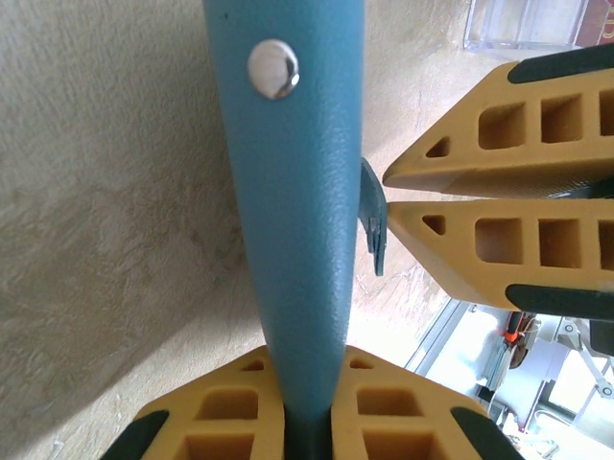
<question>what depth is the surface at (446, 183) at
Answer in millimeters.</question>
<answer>107 mm</answer>
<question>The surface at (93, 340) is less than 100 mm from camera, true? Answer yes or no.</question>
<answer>Yes</answer>
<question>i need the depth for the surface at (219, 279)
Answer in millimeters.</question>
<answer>107 mm</answer>
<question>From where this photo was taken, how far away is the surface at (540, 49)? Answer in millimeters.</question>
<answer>230 mm</answer>
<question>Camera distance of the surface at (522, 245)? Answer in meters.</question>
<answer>0.084 m</answer>
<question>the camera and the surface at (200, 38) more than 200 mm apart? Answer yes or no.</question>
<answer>No</answer>
